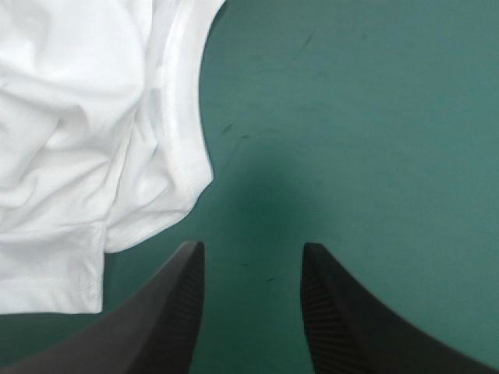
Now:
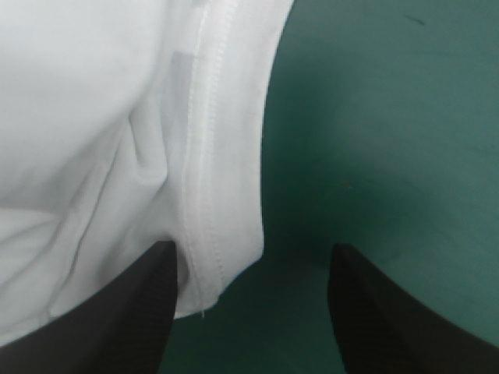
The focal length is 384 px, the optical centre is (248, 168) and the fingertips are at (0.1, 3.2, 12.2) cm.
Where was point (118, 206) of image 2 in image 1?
[135, 158]
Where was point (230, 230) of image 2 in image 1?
[191, 165]
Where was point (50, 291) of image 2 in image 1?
[106, 206]
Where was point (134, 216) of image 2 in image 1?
[143, 164]
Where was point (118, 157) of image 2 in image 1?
[132, 136]
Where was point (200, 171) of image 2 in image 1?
[172, 139]
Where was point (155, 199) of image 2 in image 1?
[153, 155]
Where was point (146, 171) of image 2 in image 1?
[146, 142]
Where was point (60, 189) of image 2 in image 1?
[107, 147]
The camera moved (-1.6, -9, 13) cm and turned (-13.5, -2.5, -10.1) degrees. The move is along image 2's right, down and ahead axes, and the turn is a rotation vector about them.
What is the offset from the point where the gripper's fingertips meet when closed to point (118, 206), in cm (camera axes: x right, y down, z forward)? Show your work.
Match in image 1: (135, 158)
Lens distortion: small
Without the rotation = (135, 158) rotated by (13.5, 2.5, 10.1) degrees = (161, 47)
Parallax in y = 47 − 206 = -159 px
Pixels from centre = 47 − 168 = -121 px
Depth = (focal length × move down − pixels from centre × move ahead) / parallax = (384 × (-9) − (-121) × 13) / (-159) = (-3456 − (-1573)) / (-159) = -1883 / (-159) = 11.8 cm
Right of the camera = (x − centre x) × depth / focal length = (118 − 248) × 11.8 / 384 = -4.0 cm
Down from the camera = (y − centre y) × depth / focal length = (206 − 168) × 11.8 / 384 = 1.2 cm
From the fingertips = (right, down, depth) − fingertips = (-4.0, 1.2, 11.8) − (0.1, 3.2, 12.2) = (-4.1, -2.0, -0.4) cm
Between the fingers? no
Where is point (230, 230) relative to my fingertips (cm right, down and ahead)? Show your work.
Match in image 1: (191, 165)
Lens distortion: small
Without the rotation = (191, 165) rotated by (13.5, 2.5, 10.1) degrees = (216, 64)
Parallax in y = 64 − 230 = -166 px
Pixels from centre = 64 − 168 = -104 px
Depth = (focal length × move down − pixels from centre × move ahead) / parallax = (384 × (-9) − (-104) × 13) / (-166) = (-3456 − (-1352)) / (-166) = -2104 / (-166) = 12.7 cm
Right of the camera = (x − centre x) × depth / focal length = (230 − 248) × 12.7 / 384 = -0.6 cm
Down from the camera = (y − centre y) × depth / focal length = (230 − 168) × 12.7 / 384 = 2.1 cm
From the fingertips = (right, down, depth) − fingertips = (-0.6, 2.1, 12.7) − (0.1, 3.2, 12.2) = (-0.7, -1.1, 0.5) cm
Between the fingers? maybe
